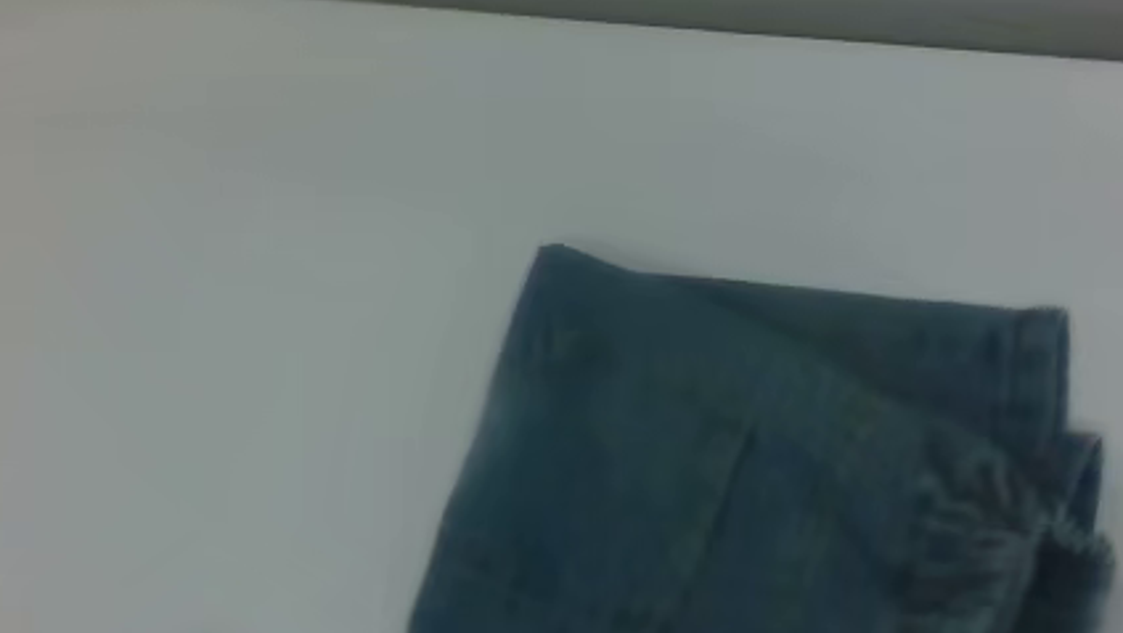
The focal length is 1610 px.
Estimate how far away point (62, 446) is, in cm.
80.6
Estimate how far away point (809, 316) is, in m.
0.693
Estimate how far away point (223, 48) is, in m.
0.868
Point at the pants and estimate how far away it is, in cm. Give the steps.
Location: (756, 560)
Edge pixels: (440, 522), (1102, 607)
Size in the image = sqrt((1102 - 440)**2 + (607 - 522)**2) = 667 px
Physical size ~ 27.5 cm
Distance from the camera = focal length * physical size / size in the image = 1610 * 27.5 / 667 = 66.4 cm
